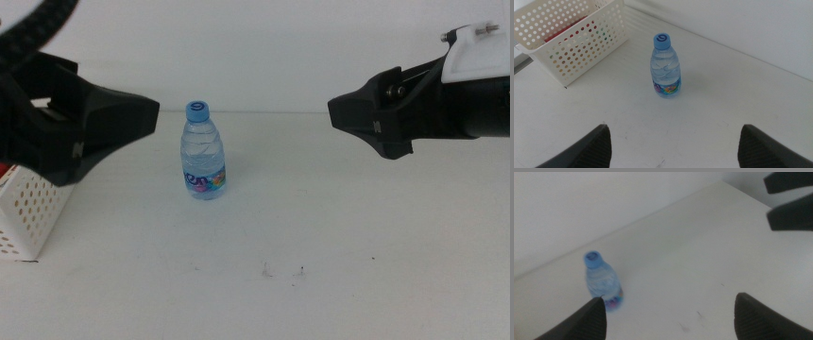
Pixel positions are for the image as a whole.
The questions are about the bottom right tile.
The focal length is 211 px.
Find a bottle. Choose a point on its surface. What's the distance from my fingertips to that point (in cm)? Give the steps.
Where the fingertips would meet: pixel (670, 311), depth ≈ 11.9 cm
Bottle: pixel (602, 282), depth ≈ 42.2 cm
Forward = object depth - fingertip depth = 42.2 - 11.9 = 30.3 cm
Right of the fingertips ≈ -12.4 cm
Down from the fingertips ≈ 2.1 cm
Straight-line distance = sqrt(forward^2 + right^2 + down^2) = sqrt(30.3^2 + (-12.4)^2 + 2.1^2) = 32.8 cm
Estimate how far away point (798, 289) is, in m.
0.52
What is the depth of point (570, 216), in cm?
55.9
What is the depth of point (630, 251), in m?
0.62
